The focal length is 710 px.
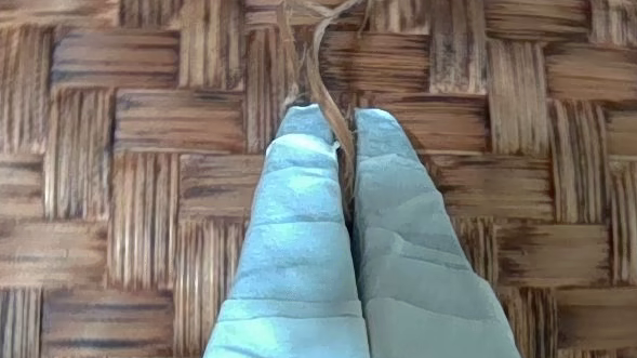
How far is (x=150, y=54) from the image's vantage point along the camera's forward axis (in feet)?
0.502

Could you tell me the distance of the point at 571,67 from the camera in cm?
16.6

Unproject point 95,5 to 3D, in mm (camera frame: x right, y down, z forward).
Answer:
(-49, -38, 151)

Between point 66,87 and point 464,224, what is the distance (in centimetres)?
9.2

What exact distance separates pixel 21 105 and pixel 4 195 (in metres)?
0.019

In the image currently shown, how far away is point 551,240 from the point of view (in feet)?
0.525

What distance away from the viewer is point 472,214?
16.0cm

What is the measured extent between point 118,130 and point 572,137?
0.336 ft

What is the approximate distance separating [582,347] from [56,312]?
0.111 meters

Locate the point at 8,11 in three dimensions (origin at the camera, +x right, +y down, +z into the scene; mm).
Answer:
(-67, -36, 148)

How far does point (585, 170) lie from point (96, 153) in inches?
4.30

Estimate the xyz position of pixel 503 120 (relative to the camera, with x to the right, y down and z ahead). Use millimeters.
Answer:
(42, -14, 165)

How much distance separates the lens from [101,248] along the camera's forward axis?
5.78 inches

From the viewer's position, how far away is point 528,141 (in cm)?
16.4

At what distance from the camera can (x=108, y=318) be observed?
145 mm

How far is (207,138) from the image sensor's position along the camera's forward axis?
0.502ft

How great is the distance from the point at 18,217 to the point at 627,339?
0.132 meters

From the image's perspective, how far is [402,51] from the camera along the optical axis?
16.4cm
